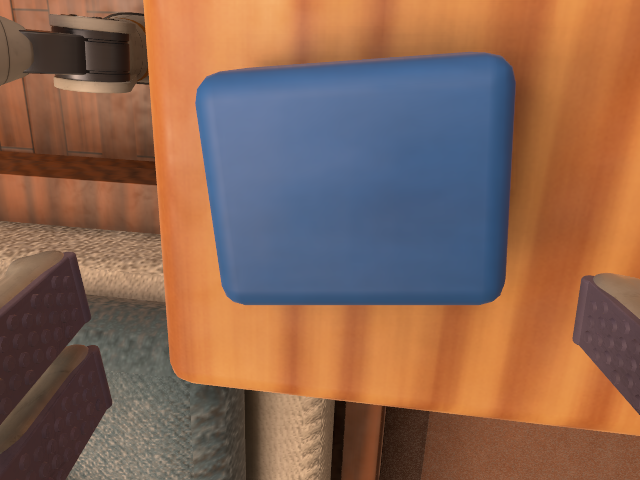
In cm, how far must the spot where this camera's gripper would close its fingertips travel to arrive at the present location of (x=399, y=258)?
6.3

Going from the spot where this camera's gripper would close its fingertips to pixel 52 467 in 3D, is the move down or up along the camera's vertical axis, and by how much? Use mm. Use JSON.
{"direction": "down", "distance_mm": 28}

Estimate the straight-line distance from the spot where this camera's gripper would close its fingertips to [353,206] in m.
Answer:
0.061

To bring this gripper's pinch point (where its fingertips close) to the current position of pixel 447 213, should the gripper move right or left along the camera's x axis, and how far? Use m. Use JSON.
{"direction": "right", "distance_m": 0.040}

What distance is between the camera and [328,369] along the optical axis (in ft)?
0.913

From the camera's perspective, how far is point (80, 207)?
829mm

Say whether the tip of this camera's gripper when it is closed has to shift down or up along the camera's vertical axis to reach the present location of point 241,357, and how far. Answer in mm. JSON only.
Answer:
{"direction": "down", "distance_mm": 44}

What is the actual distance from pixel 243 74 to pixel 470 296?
0.367ft

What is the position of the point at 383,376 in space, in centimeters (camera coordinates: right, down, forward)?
(3.3, 7.2, 27.5)

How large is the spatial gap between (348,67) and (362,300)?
8.3cm

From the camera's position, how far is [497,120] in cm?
16.8

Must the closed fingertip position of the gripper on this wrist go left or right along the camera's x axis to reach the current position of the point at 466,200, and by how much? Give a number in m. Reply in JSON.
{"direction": "right", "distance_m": 0.046}

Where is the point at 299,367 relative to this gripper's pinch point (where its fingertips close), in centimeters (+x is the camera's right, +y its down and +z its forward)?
(-1.4, 4.8, 14.9)

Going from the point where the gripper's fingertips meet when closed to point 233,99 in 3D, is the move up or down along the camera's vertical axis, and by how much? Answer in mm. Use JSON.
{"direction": "up", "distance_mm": 67}

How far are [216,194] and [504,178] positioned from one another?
0.101 metres

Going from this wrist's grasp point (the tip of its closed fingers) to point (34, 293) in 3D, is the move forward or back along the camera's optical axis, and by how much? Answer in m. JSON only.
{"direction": "back", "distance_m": 0.024}

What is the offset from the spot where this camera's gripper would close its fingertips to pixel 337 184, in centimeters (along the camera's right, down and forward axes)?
(0.3, -3.9, 5.0)

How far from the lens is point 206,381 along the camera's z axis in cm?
29.4

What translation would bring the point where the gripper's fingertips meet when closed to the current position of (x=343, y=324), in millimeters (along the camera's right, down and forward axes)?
(9, 23, 137)

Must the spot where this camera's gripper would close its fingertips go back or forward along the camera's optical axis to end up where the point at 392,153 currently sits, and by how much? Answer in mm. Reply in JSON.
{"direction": "forward", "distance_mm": 44}
